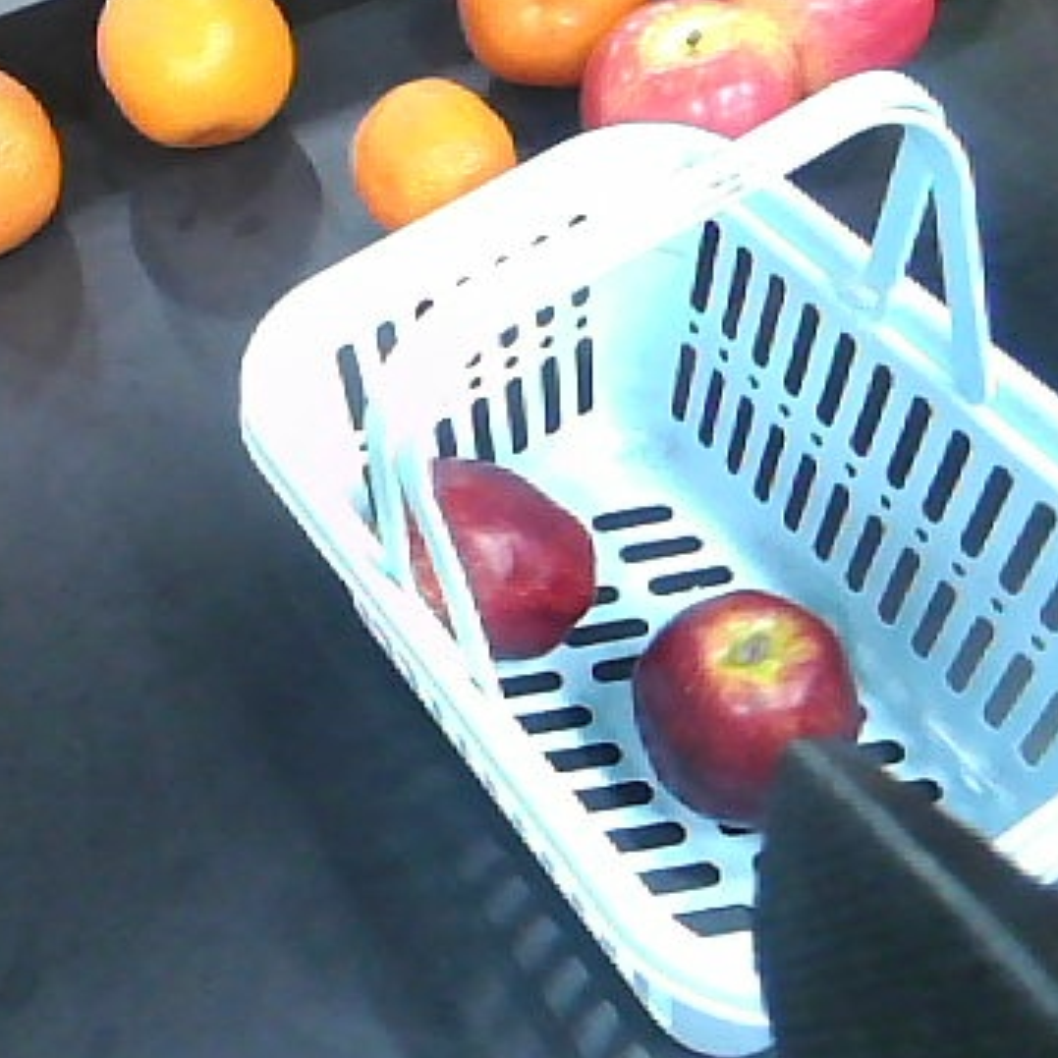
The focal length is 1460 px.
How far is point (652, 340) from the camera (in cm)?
56.4
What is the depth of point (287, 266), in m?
0.698
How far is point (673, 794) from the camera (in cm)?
49.0
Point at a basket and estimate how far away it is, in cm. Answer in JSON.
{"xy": [635, 322], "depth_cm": 55.8}
